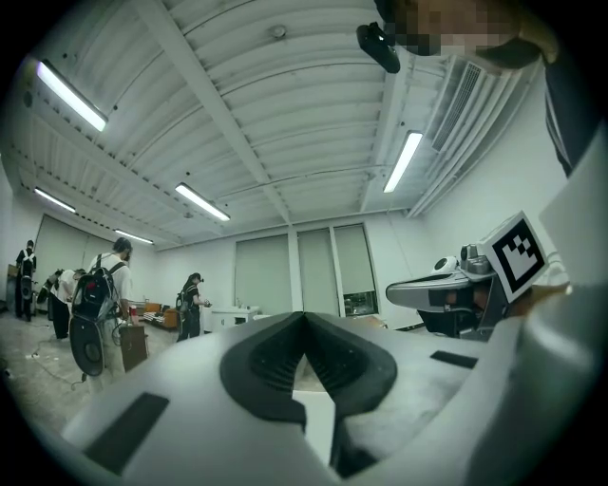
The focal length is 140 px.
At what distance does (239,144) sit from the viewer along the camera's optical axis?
1458mm

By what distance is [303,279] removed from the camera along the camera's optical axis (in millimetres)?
3434

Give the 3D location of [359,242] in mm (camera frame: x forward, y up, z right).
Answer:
(3480, -2, 1414)

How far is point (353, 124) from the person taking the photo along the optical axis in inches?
57.36

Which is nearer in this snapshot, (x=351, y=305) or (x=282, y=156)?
(x=282, y=156)

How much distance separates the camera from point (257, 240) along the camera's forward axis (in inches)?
156.26

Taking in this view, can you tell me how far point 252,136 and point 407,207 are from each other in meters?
3.72

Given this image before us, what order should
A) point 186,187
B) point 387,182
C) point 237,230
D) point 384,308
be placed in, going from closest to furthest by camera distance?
1. point 186,187
2. point 387,182
3. point 384,308
4. point 237,230

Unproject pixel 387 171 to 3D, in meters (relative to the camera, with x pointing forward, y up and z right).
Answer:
(2.264, 1.307, 1.534)

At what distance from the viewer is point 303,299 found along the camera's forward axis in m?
3.30

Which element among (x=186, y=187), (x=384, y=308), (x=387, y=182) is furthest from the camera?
(x=384, y=308)

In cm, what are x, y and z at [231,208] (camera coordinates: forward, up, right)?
(300.2, 77.1, -162.2)

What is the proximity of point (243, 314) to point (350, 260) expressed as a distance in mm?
2759

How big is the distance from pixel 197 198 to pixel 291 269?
8.031 ft

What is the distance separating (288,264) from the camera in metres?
3.61

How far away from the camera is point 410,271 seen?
116.56 inches

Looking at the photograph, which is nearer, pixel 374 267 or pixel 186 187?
pixel 186 187

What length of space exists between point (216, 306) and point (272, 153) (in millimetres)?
4022

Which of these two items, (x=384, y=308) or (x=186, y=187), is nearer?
(x=186, y=187)

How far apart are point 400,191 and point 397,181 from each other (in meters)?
1.07

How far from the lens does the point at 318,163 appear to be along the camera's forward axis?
2104 mm

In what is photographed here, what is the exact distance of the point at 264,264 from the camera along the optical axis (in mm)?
3721

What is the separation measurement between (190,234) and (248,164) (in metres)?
3.85
